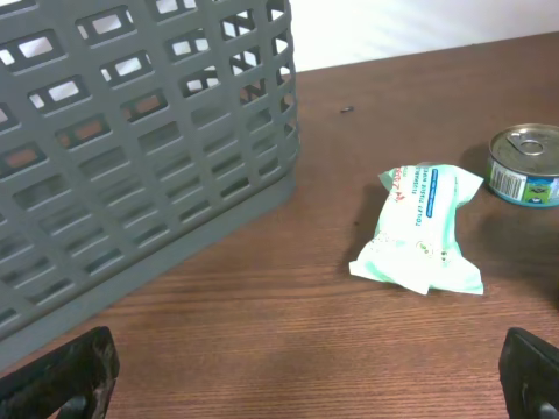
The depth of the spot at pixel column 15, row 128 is 20.3 centimetres.
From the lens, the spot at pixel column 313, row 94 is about 51.7 centimetres away.
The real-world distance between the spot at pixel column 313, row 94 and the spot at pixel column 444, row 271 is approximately 35.4 centimetres.
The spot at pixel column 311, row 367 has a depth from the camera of 23.9 centimetres.
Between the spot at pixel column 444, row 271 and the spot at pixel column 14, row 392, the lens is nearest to the spot at pixel column 14, row 392.
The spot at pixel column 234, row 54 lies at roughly 24.5 centimetres from the camera.
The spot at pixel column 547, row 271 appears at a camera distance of 24.7 centimetres.
